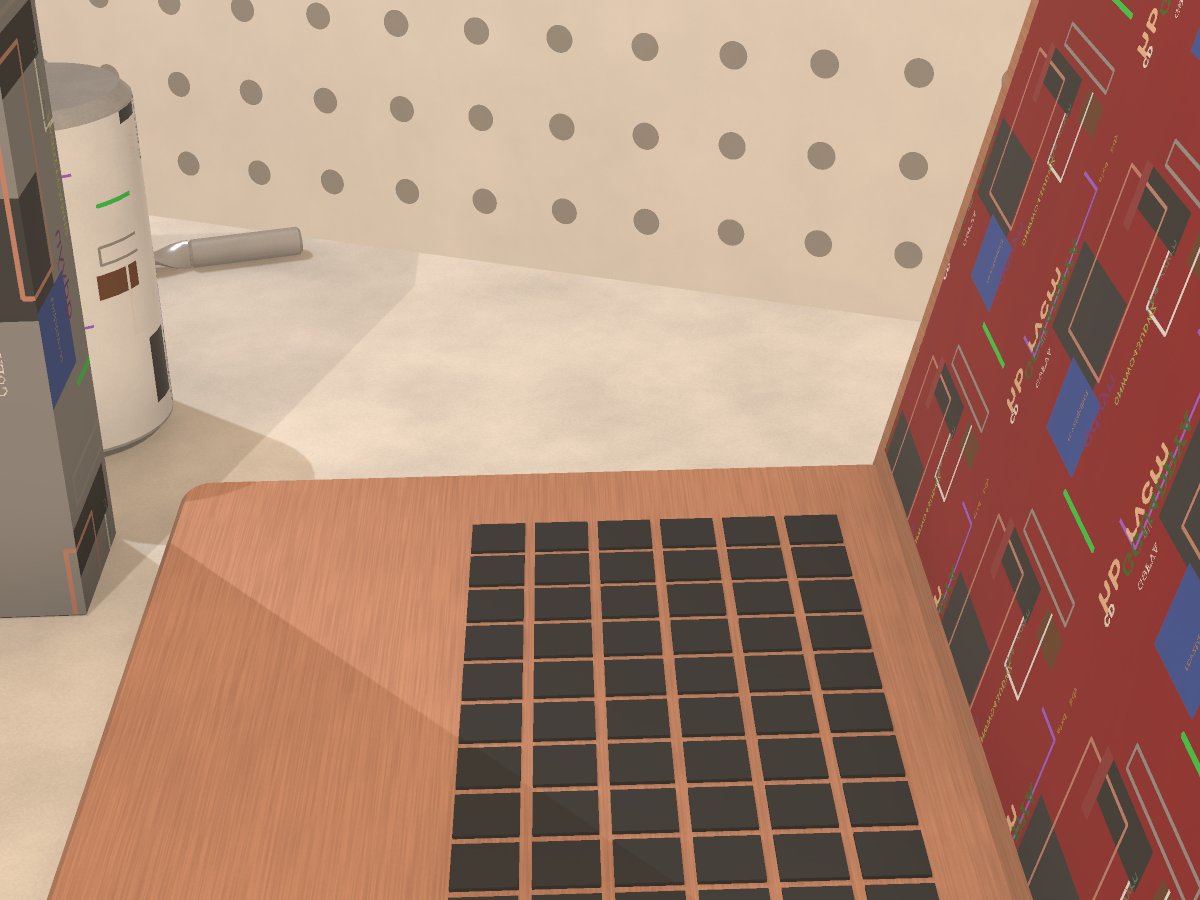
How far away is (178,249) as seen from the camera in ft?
2.676

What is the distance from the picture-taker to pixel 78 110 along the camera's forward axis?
2.029ft

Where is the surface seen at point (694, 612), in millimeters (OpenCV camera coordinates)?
(27, 46, 552)

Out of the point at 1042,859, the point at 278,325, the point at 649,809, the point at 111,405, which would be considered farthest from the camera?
the point at 278,325

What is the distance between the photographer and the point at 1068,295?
0.485 metres

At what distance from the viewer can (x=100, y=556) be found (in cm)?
60.0

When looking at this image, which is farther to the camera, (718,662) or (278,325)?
(278,325)

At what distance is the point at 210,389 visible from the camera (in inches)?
28.21

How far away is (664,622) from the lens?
0.550 meters

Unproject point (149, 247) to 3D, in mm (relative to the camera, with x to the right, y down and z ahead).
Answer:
(-152, -68, 662)

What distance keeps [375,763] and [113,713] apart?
0.246 feet

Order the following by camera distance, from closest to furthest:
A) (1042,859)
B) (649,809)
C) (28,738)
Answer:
(1042,859) → (649,809) → (28,738)

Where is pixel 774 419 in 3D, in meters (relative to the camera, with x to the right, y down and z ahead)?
(0.061, -0.011, 0.687)

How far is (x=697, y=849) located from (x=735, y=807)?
0.018 meters

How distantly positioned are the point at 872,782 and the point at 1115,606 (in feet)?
0.297

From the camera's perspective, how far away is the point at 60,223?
22.22 inches

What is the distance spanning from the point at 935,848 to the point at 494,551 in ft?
0.582

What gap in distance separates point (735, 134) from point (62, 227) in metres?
0.544

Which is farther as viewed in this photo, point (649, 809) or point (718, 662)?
point (718, 662)

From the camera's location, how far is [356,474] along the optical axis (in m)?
0.656

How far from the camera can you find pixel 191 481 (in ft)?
2.146

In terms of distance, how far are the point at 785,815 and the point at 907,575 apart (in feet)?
0.392
